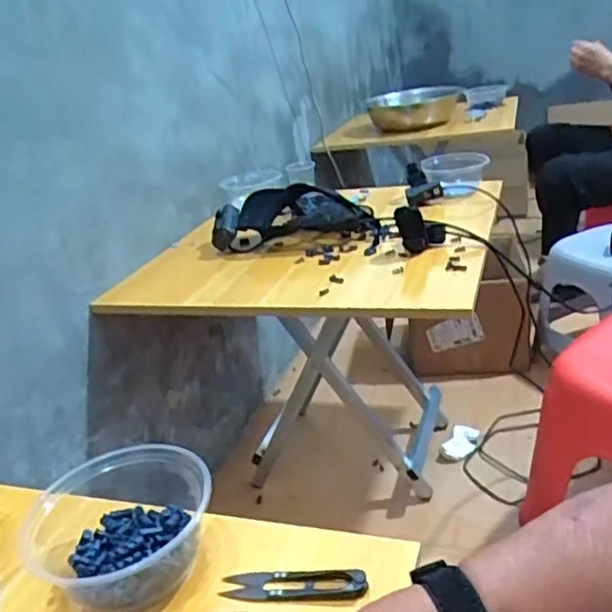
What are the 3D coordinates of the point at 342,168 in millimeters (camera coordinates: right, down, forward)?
(112, -421, 1927)

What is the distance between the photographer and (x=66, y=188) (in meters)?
0.939

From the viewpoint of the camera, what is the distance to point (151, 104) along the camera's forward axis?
111.9 cm

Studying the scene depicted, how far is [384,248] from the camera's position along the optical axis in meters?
1.022

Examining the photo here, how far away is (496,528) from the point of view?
1.099m

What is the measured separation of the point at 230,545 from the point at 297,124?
1411 millimetres

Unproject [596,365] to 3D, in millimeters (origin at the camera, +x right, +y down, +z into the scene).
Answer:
(443, 91, 959)

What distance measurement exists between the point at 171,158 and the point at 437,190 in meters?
0.506

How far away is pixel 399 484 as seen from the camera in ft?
4.004

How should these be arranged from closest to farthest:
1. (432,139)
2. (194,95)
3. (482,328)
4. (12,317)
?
(12,317) < (194,95) < (482,328) < (432,139)

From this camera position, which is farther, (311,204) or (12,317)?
(311,204)

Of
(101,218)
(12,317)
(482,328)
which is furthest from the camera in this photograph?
(482,328)

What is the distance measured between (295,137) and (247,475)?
2.930 feet

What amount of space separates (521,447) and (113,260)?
87.9 centimetres

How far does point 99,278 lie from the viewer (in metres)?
1.012

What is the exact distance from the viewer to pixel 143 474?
0.513 m

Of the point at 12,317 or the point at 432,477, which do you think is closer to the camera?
the point at 12,317

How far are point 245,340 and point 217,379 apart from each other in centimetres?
17.5

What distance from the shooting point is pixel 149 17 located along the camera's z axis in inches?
43.66

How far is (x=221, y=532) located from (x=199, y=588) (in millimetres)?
52

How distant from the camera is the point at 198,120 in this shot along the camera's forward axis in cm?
127.6

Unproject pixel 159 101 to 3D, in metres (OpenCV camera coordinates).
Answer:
(-0.267, -0.372, 1.142)

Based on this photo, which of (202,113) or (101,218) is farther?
(202,113)
